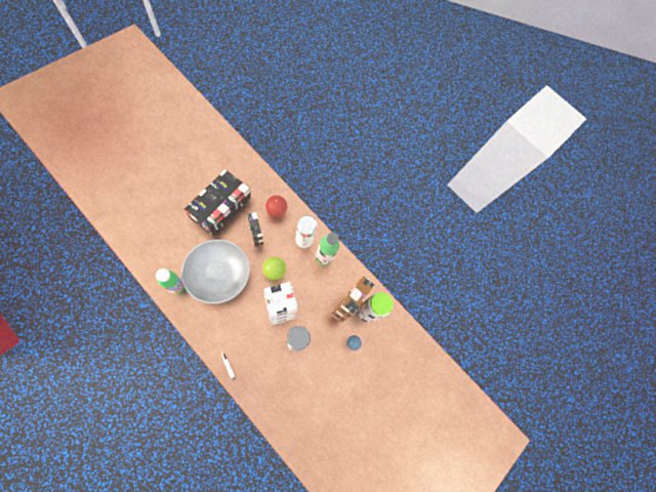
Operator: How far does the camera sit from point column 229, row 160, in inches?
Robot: approx. 45.0 inches
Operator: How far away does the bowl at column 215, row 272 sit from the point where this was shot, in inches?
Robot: approx. 40.1 inches
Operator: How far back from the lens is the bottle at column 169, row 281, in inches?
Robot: approx. 35.3 inches
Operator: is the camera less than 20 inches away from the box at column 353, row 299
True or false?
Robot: false
